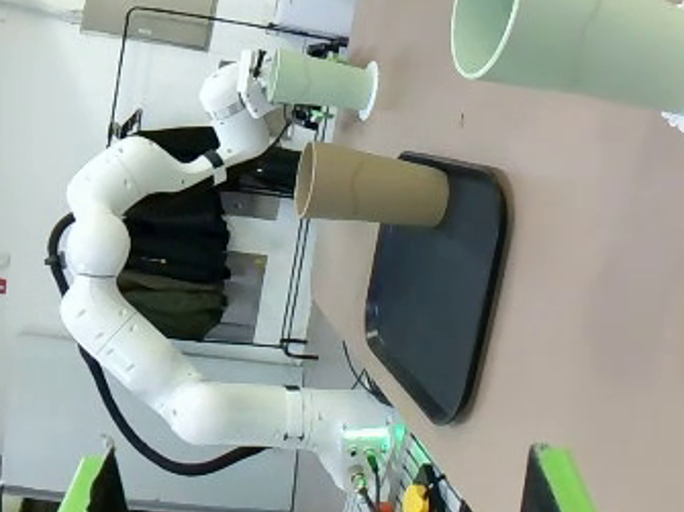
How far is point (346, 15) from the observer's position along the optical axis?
4.278 m

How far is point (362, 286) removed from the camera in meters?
1.093

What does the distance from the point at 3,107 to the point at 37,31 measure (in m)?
0.515

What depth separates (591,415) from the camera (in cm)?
51.2

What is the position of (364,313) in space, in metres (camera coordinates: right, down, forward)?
(0.031, 0.078, 1.011)

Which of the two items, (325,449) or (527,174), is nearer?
(527,174)

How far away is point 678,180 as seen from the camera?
1.476 ft

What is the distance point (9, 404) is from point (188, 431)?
382.1 cm

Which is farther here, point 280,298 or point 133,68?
point 280,298

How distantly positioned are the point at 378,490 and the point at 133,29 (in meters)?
3.770

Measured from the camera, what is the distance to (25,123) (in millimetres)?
4229

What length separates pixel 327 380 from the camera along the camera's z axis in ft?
14.217

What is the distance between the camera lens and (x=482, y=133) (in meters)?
0.750

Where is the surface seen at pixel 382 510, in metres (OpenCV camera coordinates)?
(0.070, 0.422, 1.178)

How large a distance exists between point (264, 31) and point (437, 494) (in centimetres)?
382.2

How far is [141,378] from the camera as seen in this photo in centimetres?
112.8

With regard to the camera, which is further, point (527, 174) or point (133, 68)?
point (133, 68)

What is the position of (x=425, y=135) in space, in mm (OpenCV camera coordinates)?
(105, -150, 909)

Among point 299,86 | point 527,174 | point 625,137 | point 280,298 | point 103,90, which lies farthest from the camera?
point 280,298

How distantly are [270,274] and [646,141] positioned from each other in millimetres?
4329

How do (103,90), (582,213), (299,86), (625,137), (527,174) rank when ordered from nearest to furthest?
(625,137) → (582,213) → (527,174) → (299,86) → (103,90)

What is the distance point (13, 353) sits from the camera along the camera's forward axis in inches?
176.93

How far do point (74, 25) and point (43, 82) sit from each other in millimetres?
399
